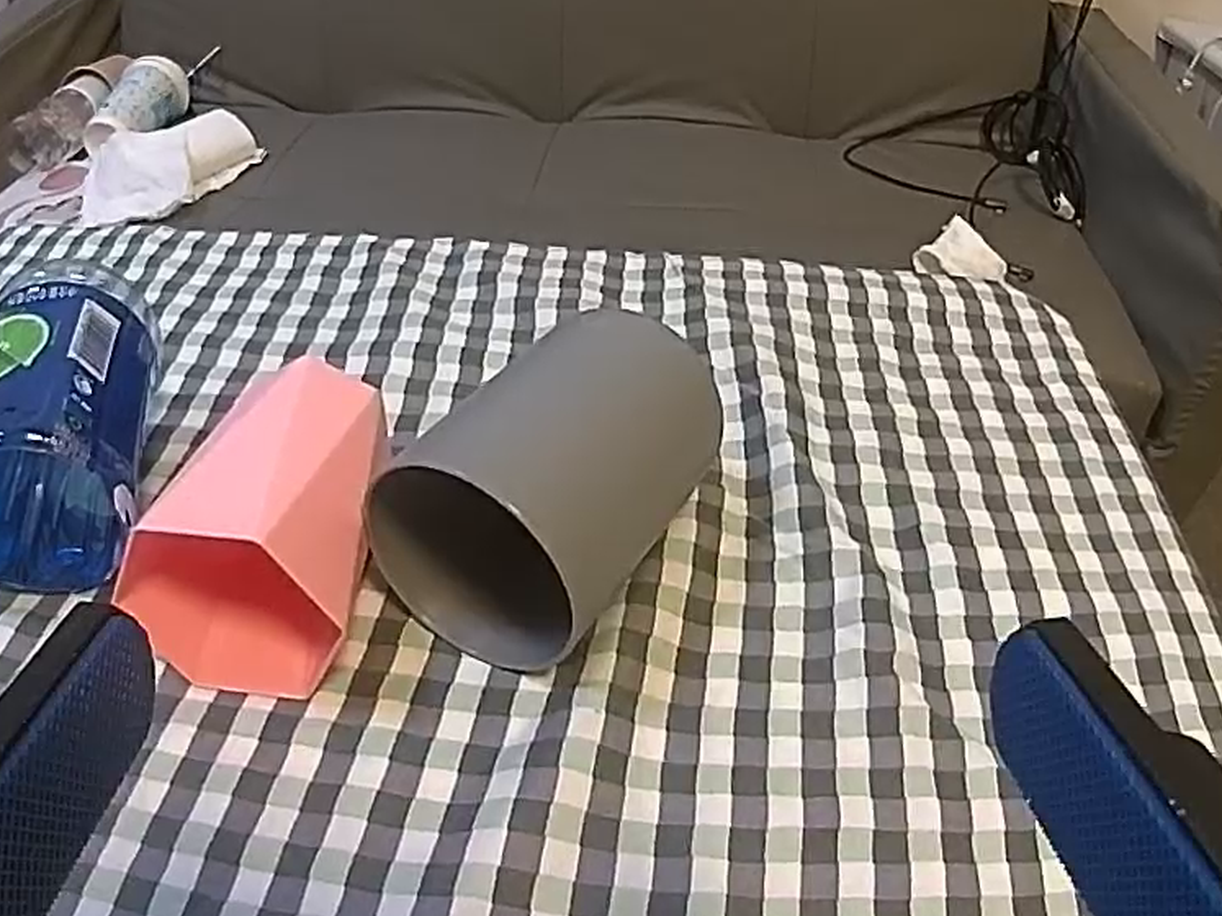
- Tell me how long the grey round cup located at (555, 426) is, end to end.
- approx. 11.5 centimeters
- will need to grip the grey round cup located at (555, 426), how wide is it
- approx. 6.5 centimeters
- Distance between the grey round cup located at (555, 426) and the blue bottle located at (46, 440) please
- approx. 14.8 centimeters
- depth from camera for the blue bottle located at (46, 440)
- approx. 26.2 centimeters
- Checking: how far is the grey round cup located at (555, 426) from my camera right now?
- approx. 26.7 centimeters
